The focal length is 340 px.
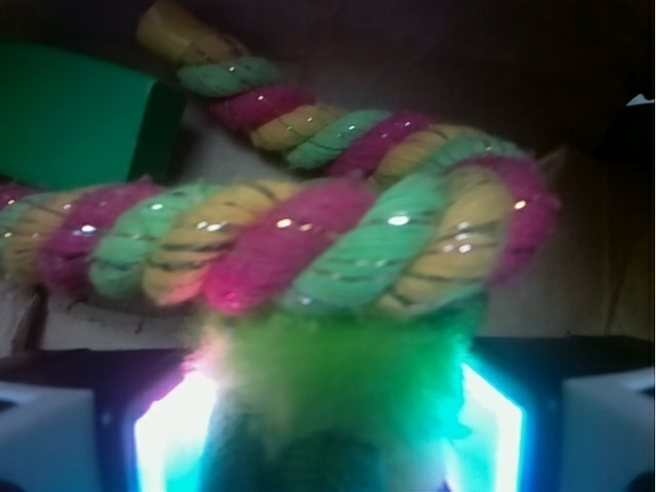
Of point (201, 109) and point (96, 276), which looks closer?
point (96, 276)

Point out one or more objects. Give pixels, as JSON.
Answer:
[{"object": "green animal", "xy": [339, 379]}, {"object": "red-yellow-green twisted rope", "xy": [287, 240]}]

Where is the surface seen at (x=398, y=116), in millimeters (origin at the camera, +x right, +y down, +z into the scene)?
(19, -29, 72)

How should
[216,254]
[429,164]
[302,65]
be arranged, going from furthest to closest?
[302,65]
[429,164]
[216,254]

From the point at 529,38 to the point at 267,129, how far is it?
6.9cm

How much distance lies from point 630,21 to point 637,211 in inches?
1.95

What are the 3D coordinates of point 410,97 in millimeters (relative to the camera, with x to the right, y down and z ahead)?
(26, -40, 87)

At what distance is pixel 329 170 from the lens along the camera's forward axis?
0.080 m

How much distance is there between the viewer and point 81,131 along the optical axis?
0.065 metres

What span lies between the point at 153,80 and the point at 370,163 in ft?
0.154

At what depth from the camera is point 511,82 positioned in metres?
0.085

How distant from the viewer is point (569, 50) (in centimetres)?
7.7

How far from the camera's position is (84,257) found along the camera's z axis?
0.047 metres

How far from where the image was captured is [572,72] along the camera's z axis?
0.081 m

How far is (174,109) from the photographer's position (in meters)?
0.072

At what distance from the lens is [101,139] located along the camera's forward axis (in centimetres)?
6.5

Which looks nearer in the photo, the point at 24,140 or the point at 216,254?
the point at 216,254
